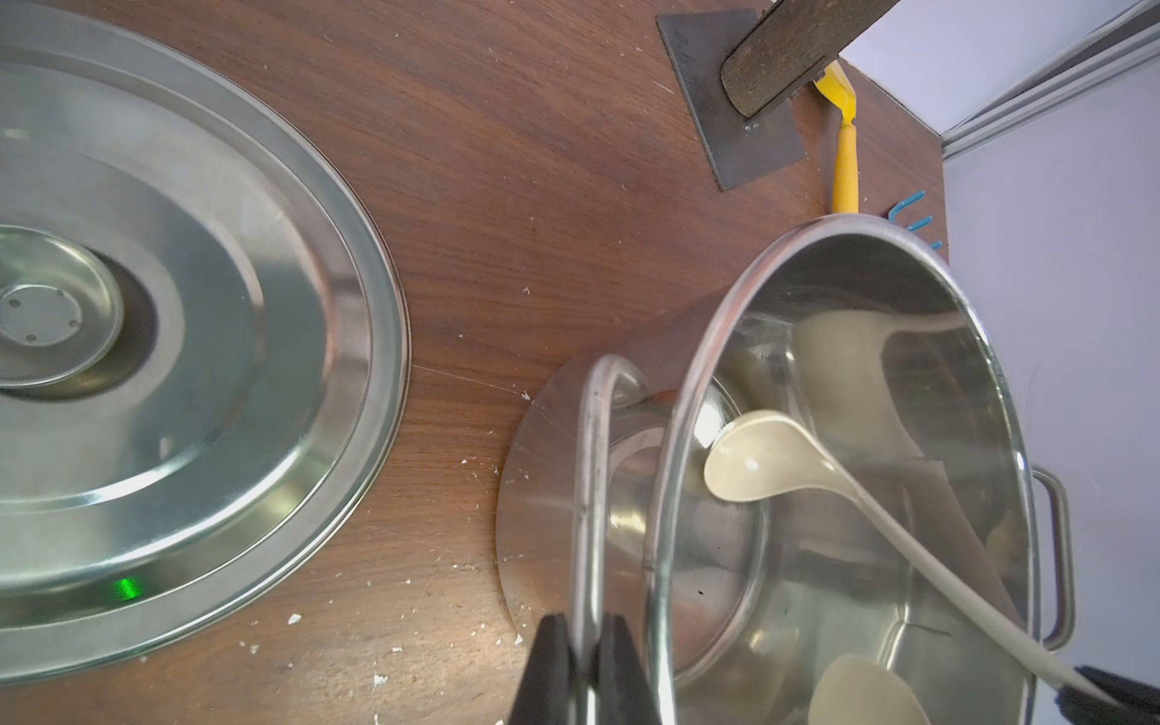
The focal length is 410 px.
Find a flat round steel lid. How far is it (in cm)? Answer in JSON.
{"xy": [190, 378], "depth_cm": 18.9}
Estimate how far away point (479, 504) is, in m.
0.25
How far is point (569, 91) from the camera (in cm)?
32.6
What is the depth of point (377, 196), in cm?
24.3
